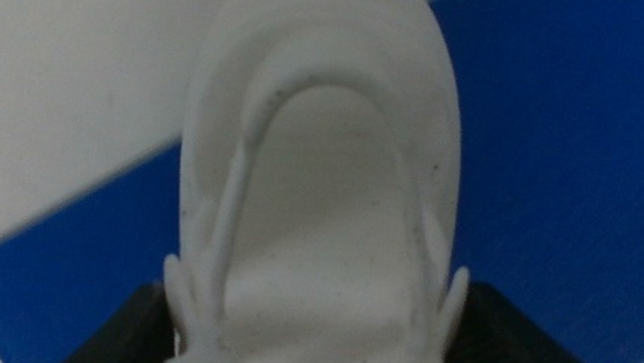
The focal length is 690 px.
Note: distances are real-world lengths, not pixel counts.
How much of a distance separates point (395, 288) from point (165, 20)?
81 mm

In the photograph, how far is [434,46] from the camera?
0.157 metres

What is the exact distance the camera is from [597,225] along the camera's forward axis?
0.164 m

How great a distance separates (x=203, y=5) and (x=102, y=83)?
3.1 cm

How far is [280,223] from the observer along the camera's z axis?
5.73 inches

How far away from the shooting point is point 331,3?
15.2 centimetres

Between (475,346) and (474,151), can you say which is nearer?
(475,346)

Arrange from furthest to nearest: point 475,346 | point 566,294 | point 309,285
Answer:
point 566,294, point 309,285, point 475,346

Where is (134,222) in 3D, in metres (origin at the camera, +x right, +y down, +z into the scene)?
(-0.046, 0.010, 0.167)

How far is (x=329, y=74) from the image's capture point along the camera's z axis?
0.479ft

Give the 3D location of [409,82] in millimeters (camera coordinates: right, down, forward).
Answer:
(19, -22, 155)

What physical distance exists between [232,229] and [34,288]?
0.063 meters

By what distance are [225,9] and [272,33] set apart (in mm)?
15

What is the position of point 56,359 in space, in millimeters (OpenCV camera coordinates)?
(-68, 46, 175)

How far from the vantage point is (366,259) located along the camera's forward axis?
0.146 meters

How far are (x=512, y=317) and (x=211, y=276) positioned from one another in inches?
2.45

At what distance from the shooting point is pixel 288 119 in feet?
0.478

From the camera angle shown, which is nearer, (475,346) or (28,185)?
(475,346)

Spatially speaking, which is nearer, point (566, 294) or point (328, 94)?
point (328, 94)

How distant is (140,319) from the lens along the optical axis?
102 mm

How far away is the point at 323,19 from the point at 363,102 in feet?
0.068

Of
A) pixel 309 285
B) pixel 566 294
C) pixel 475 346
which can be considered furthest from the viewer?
pixel 566 294

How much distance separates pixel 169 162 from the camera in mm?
164
